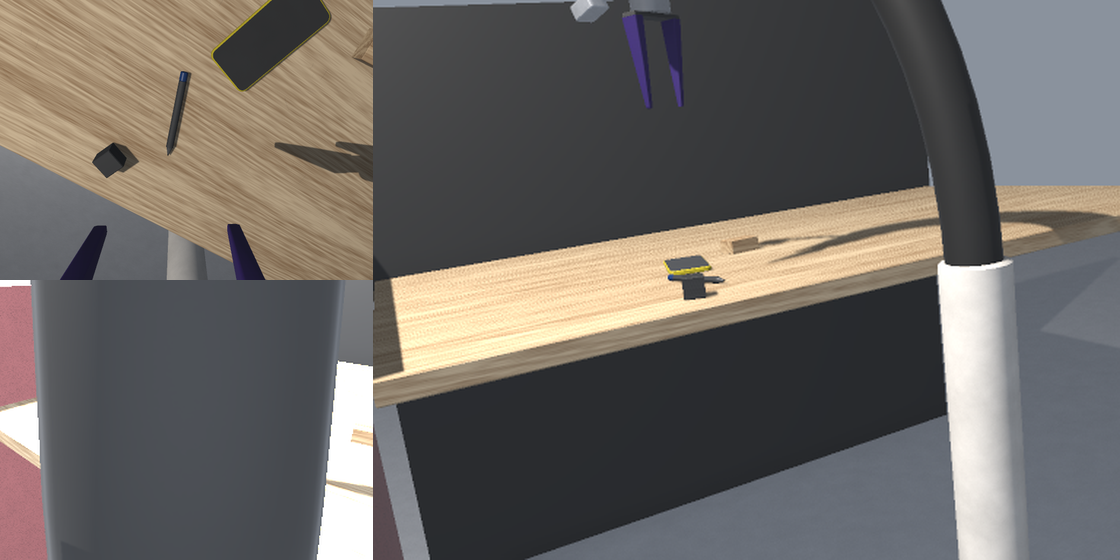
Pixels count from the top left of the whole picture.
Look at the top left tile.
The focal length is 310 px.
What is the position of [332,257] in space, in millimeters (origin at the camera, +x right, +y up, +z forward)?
(250, -202, 527)

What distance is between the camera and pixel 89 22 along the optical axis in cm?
37.8

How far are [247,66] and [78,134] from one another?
0.250m

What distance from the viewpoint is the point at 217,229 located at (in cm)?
49.9

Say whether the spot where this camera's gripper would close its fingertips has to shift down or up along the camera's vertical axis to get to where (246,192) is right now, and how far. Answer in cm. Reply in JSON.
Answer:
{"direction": "down", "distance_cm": 3.0}

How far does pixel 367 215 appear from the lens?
497mm

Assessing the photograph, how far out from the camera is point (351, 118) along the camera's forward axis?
43.4 centimetres

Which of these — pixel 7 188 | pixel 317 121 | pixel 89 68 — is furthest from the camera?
pixel 7 188

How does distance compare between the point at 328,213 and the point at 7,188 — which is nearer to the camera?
the point at 328,213

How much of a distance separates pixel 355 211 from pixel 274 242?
0.138 metres

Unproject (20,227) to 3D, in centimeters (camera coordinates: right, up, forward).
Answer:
(-74.0, -39.2, 136.8)

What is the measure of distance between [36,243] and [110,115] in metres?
1.244

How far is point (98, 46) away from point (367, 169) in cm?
42.5

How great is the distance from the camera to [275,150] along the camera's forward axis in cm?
45.0

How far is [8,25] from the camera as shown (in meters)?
0.377

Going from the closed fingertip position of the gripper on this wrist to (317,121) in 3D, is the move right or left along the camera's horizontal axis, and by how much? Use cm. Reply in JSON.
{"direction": "right", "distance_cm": 19.8}

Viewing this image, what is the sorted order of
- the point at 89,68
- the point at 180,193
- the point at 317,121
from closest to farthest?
1. the point at 89,68
2. the point at 317,121
3. the point at 180,193

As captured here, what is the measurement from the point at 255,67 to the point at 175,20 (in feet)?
0.382

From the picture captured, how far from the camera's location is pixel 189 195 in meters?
0.474

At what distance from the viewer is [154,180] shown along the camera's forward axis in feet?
1.516

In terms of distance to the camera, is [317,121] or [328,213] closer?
[317,121]

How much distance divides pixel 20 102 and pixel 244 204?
35.8cm

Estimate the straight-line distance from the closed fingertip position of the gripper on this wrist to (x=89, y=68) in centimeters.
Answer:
28.7

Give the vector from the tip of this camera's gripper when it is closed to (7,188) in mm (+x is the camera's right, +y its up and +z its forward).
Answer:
(-745, -154, 1114)

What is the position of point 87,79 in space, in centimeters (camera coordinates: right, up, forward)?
(-13.0, 7.9, 40.4)

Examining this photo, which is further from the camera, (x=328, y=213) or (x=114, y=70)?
(x=328, y=213)

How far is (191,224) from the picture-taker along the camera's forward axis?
493 millimetres
